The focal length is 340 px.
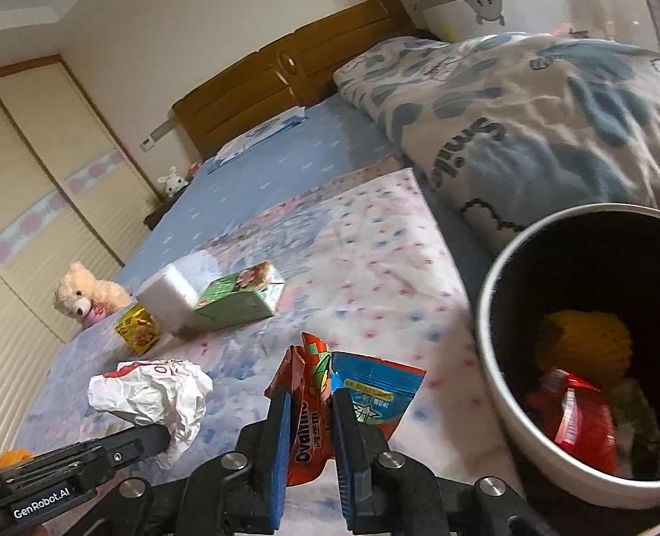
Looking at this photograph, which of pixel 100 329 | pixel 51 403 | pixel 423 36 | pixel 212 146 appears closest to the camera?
pixel 51 403

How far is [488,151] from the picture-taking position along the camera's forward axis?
1.232 feet

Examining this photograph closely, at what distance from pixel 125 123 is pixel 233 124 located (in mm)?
958

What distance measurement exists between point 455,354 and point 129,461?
20.0 centimetres

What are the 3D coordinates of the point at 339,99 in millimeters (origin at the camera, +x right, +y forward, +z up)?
(70, 1804, 999)

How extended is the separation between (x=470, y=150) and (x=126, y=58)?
272.1cm

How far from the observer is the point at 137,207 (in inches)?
90.36

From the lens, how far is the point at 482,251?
37.8 centimetres

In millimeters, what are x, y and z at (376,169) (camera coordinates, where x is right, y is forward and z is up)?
(100, 687, 211)

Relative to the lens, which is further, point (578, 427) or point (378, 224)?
point (378, 224)

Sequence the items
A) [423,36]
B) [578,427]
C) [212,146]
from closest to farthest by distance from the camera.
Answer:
1. [578,427]
2. [423,36]
3. [212,146]

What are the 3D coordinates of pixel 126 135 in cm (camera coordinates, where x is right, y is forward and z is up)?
(-162.1, 222.3, 114.7)

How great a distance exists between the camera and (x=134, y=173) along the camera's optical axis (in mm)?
2366

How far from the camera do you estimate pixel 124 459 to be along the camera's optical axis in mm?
137

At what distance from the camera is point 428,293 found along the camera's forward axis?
23.0cm

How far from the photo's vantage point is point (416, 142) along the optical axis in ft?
1.782

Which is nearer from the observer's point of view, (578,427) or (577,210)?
(578,427)

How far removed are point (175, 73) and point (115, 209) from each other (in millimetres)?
1116

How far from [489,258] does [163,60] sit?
2611 millimetres

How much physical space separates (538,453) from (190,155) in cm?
271.8

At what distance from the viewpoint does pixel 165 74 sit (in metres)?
1.990

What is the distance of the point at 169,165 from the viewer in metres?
2.401

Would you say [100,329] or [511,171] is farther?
[100,329]
